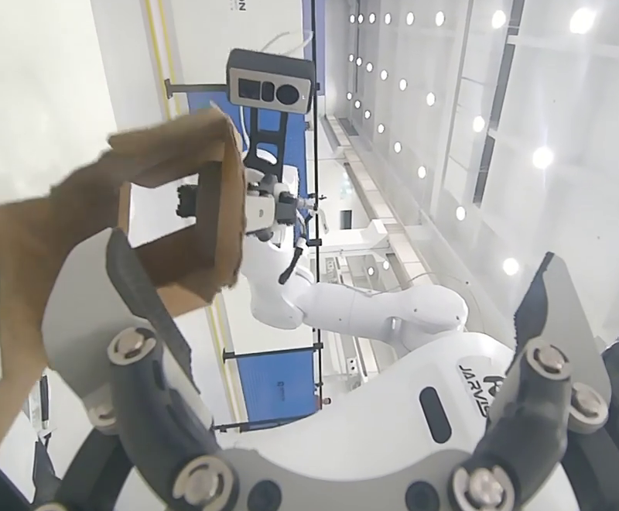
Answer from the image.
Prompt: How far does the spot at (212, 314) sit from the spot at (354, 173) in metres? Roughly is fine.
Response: 5.6 m

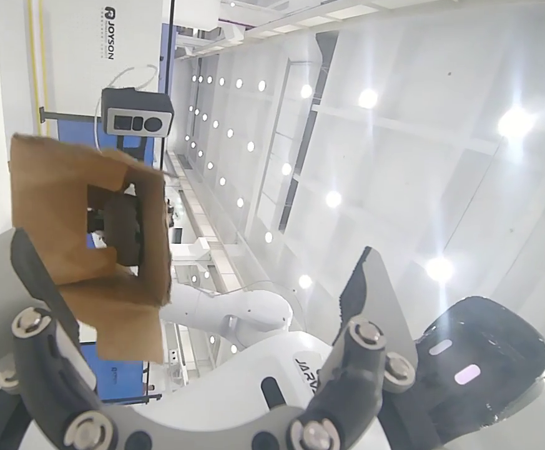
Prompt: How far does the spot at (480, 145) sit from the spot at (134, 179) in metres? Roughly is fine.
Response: 4.9 m

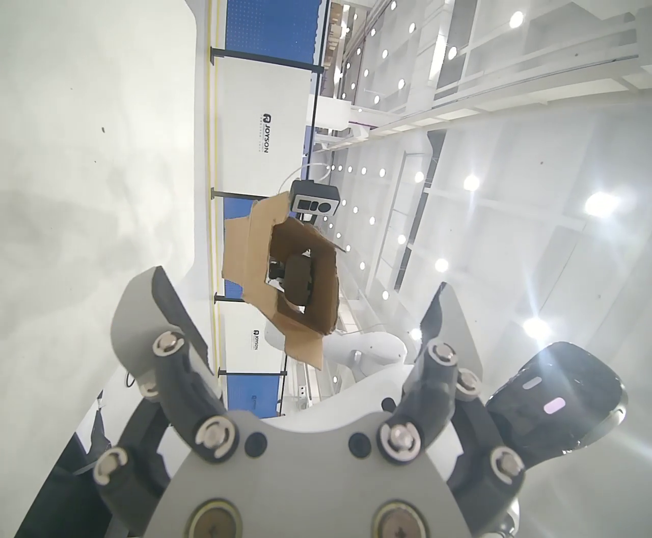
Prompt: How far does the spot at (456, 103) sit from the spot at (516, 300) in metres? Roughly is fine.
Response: 3.7 m

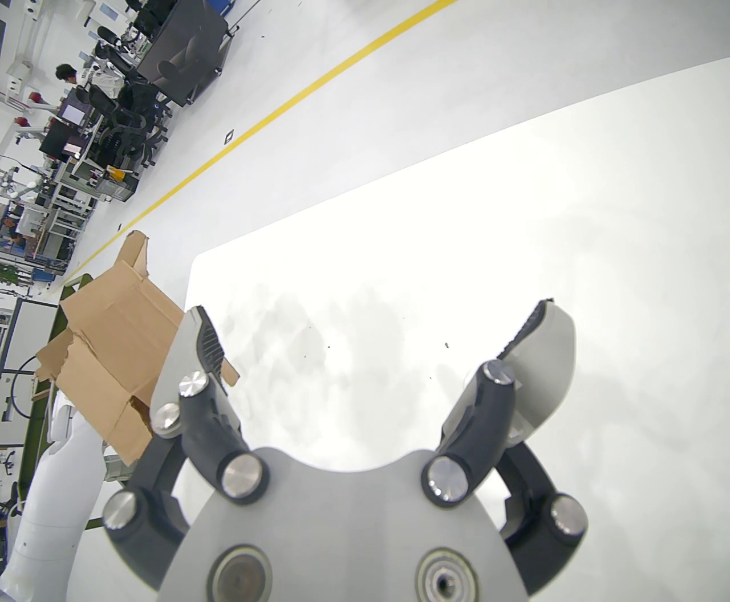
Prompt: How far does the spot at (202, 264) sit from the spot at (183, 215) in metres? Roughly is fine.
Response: 1.9 m

